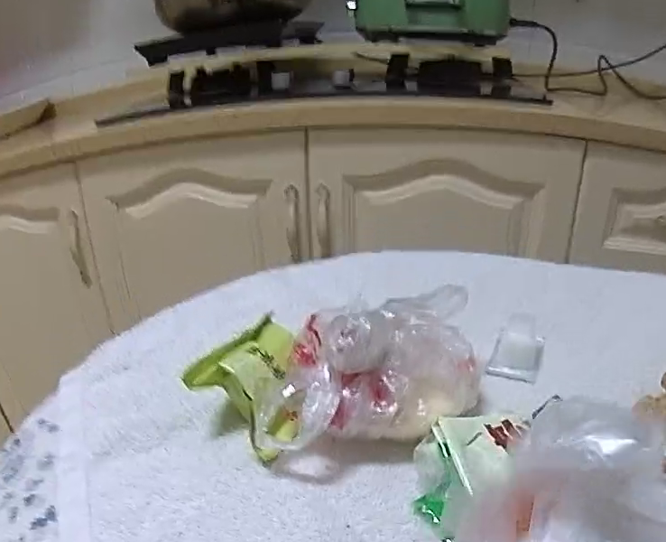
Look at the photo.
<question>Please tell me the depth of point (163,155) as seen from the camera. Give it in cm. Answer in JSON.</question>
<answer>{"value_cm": 92.4}</answer>
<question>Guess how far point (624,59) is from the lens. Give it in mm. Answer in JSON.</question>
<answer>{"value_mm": 1212}</answer>
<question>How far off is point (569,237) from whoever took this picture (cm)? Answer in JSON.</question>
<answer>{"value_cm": 87.1}</answer>
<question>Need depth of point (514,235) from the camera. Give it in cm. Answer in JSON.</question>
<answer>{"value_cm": 88.8}</answer>
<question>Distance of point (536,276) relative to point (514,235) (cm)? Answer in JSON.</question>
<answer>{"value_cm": 46.0}</answer>
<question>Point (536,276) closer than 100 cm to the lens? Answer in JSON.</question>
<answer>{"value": true}</answer>
